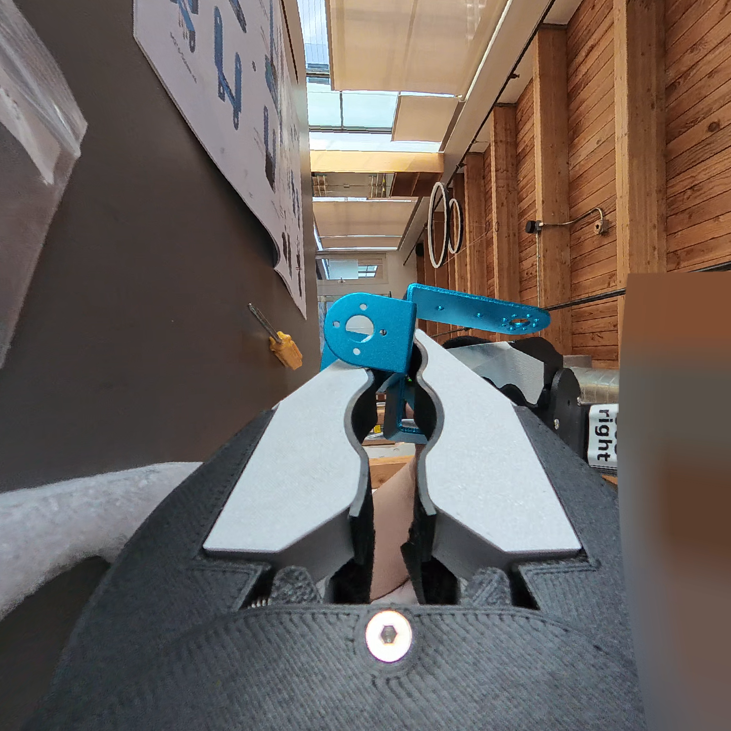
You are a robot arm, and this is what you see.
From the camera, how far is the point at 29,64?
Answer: 0.3 ft.
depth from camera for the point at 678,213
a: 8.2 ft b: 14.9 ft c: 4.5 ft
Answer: a
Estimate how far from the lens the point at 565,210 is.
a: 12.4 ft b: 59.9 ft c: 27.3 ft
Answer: a
